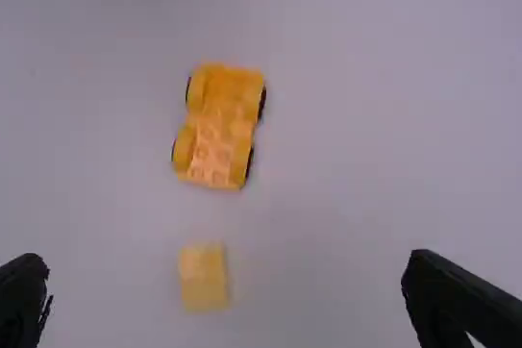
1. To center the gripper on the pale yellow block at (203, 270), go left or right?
left
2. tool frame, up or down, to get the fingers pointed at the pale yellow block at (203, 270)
down
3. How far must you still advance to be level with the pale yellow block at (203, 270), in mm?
129 millimeters
